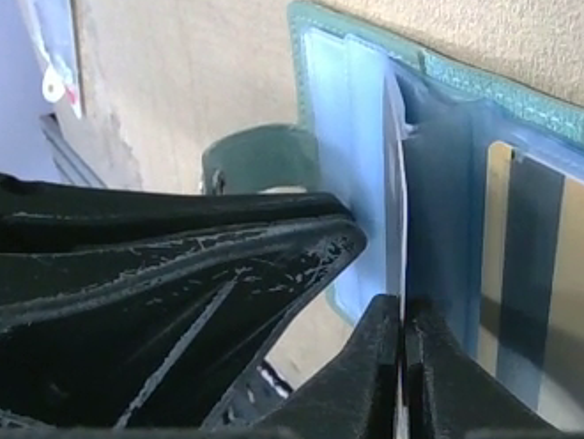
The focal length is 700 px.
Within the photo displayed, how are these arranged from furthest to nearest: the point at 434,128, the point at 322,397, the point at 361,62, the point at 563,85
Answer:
1. the point at 361,62
2. the point at 434,128
3. the point at 563,85
4. the point at 322,397

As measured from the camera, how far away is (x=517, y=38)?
0.123 metres

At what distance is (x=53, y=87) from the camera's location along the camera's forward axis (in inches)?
21.53

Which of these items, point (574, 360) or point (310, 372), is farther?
point (310, 372)

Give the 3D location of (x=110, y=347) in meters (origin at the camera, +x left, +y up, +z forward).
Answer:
(0.040, -0.029, 0.166)

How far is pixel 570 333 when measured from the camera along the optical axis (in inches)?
5.21

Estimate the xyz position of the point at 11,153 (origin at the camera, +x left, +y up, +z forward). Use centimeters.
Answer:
(25.8, 6.2, 69.9)

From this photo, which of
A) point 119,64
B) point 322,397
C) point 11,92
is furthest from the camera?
point 11,92

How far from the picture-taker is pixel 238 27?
234mm

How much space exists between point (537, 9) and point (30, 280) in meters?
0.110

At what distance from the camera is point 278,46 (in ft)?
0.695

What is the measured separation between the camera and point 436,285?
0.164 meters

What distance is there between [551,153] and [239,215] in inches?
3.33

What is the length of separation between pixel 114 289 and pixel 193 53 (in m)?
0.149

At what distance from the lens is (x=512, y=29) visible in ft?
0.405

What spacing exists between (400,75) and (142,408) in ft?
0.329

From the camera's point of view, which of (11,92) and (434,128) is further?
(11,92)

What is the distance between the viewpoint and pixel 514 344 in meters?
0.150

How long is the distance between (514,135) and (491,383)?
5.7 centimetres

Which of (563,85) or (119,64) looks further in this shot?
(119,64)

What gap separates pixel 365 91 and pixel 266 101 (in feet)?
0.232

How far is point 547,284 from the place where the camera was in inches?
5.25

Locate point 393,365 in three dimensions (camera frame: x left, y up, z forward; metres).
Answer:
(-0.016, -0.022, 0.104)
